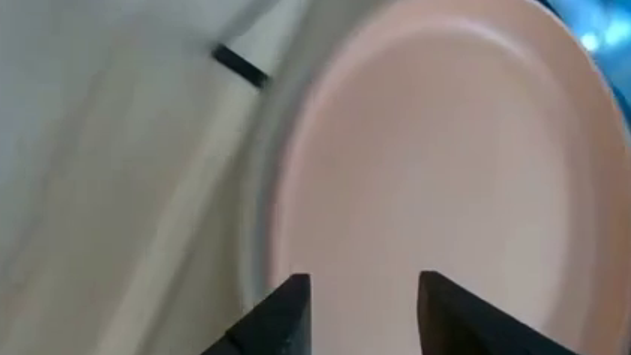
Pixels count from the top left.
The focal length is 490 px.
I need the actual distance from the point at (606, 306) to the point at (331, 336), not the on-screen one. approximately 13.6 cm
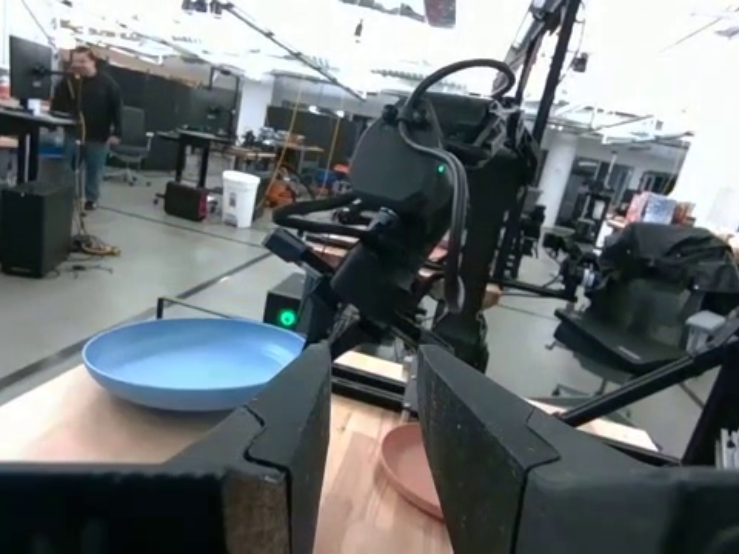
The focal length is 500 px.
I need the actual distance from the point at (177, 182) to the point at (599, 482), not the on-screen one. approximately 636.9 cm
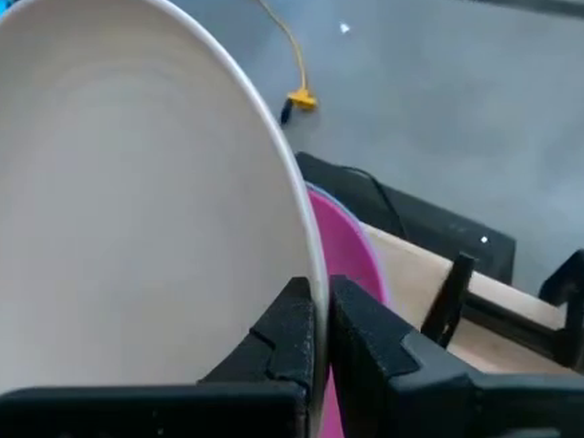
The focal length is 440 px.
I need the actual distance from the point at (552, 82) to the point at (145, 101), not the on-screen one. approximately 158.1 cm
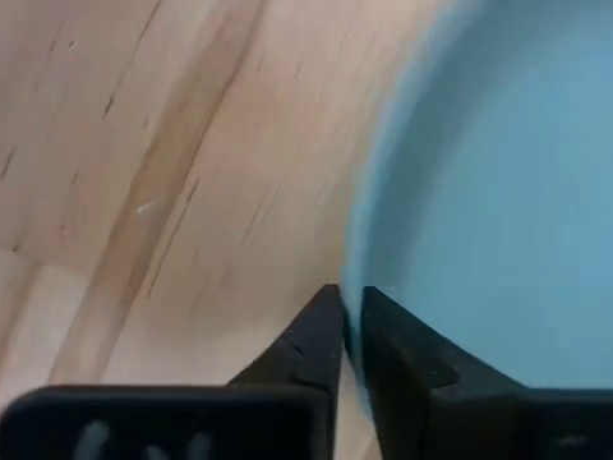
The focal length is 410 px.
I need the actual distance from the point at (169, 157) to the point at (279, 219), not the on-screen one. approximately 3.0 cm
